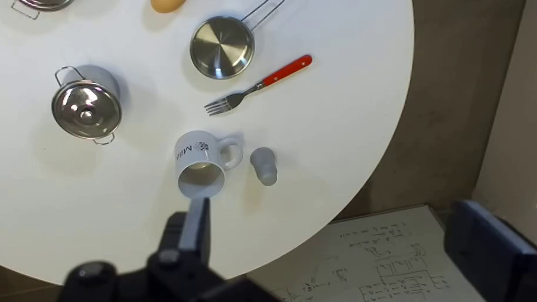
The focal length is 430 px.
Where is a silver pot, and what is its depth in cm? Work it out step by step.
Location: (85, 105)
Edge pixels: (83, 138), (92, 66)
Span in pixels = √((92 − 83)² + (138 − 66)²) = 73 px
True span ≈ 11.1 cm
Distance from the camera = focal length × true span ÷ span in pixels = 430 × 11.1 ÷ 73 = 65.4 cm
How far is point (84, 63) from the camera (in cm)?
65.4
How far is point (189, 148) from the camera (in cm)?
69.7
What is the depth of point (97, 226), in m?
0.819
